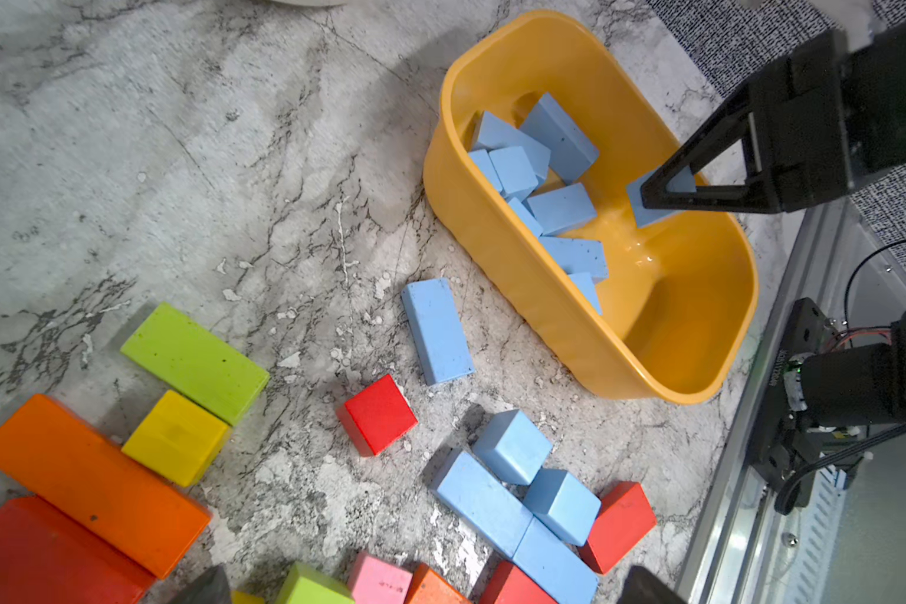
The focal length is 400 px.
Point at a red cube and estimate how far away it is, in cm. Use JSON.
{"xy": [376, 416], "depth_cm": 19.9}
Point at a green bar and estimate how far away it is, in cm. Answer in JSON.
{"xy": [171, 345], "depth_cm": 18.5}
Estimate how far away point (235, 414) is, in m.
0.189
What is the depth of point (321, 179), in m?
0.244
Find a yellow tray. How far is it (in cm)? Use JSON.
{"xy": [679, 291], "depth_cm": 32.1}
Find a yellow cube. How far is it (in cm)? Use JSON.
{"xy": [176, 443], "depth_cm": 16.6}
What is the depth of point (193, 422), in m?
0.170
